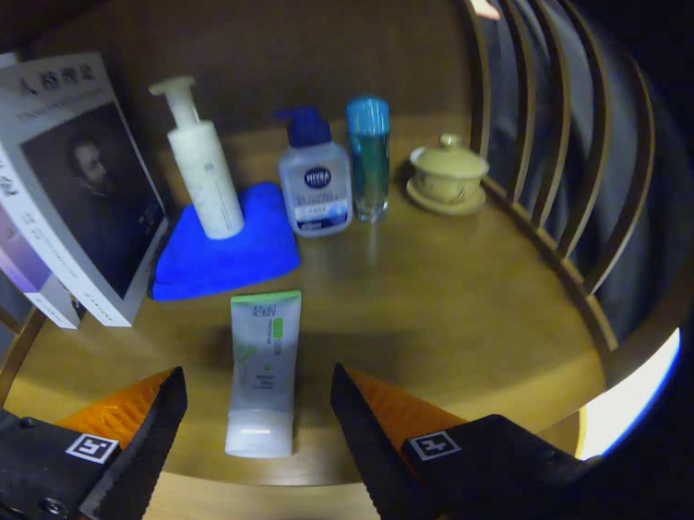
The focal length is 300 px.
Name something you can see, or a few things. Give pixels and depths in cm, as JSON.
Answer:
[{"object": "countertop", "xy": [477, 317], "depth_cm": 21.6}, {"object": "pump bottle", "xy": [203, 165], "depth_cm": 22.3}, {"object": "tube", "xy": [264, 372], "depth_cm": 17.0}]

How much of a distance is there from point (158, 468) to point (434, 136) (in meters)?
0.419

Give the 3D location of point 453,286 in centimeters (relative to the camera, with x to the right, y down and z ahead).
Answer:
(9.0, 2.4, 24.2)

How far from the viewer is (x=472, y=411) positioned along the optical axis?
160 millimetres

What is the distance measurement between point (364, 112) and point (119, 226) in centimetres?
23.6

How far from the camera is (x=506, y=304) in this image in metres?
0.223

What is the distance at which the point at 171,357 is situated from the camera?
7.44 inches

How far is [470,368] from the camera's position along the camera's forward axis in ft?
0.606

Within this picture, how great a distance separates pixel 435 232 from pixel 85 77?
0.371 m

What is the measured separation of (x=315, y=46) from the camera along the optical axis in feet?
0.787

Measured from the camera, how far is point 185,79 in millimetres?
172

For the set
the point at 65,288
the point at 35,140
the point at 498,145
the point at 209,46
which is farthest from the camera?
the point at 498,145

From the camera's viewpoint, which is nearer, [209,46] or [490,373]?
[490,373]

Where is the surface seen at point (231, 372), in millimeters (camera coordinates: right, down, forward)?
(-75, 90, 184)

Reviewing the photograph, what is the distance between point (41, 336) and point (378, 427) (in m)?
0.328

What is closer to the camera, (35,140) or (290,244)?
(35,140)

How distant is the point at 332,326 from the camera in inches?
8.50

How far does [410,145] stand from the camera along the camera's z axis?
34.7 centimetres
